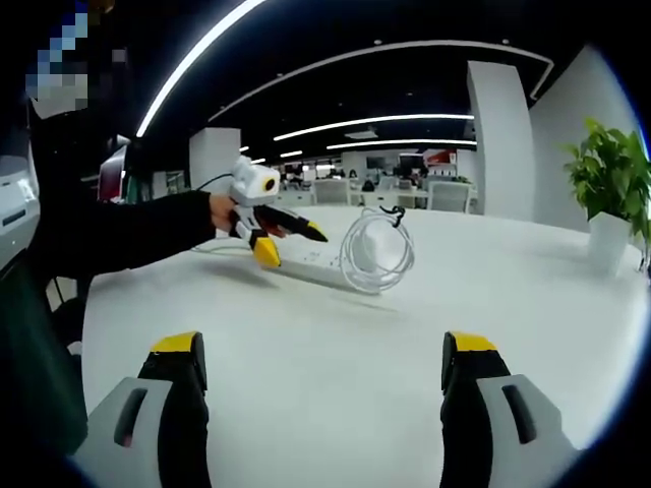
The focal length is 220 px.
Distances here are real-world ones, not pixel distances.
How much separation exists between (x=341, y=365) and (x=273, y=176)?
1.024 ft

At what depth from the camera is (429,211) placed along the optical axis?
34.18 inches

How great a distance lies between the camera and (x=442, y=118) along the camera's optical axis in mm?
3684

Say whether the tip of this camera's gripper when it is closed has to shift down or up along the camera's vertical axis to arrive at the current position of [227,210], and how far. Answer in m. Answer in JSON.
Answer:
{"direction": "up", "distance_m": 0.113}

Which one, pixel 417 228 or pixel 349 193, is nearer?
pixel 417 228

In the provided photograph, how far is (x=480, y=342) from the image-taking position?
0.073 metres

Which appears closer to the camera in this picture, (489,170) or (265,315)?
(265,315)

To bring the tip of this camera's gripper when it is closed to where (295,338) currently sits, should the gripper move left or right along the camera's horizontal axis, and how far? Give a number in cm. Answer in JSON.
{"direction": "left", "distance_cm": 3.7}

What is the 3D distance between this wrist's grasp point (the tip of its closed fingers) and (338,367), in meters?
0.047

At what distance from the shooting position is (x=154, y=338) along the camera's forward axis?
5.98 inches

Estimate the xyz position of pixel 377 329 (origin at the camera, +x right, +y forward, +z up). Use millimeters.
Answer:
(54, 198, -87)

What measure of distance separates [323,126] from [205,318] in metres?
5.197

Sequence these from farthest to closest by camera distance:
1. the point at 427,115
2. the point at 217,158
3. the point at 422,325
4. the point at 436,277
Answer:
the point at 217,158 → the point at 427,115 → the point at 436,277 → the point at 422,325

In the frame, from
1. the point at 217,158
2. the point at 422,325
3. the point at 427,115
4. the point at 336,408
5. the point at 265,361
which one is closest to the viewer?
the point at 336,408

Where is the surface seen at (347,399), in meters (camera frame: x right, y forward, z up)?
(0.016, 0.115, -0.104)

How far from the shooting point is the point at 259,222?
379 mm

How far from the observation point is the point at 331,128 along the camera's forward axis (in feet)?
15.647

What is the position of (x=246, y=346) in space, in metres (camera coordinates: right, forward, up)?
(-0.069, 0.169, -0.093)

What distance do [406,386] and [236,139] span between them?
564.4 cm

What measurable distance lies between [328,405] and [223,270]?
318 millimetres

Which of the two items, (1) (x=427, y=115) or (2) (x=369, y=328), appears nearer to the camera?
(2) (x=369, y=328)

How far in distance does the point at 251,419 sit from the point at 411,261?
0.190 metres

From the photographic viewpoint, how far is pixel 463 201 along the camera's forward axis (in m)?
1.726

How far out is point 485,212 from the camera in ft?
7.099

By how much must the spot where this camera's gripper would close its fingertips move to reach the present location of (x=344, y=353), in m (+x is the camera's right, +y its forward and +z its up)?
(0.006, 0.037, -0.038)

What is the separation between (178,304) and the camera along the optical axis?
22.7cm

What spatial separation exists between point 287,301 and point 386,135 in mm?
5664
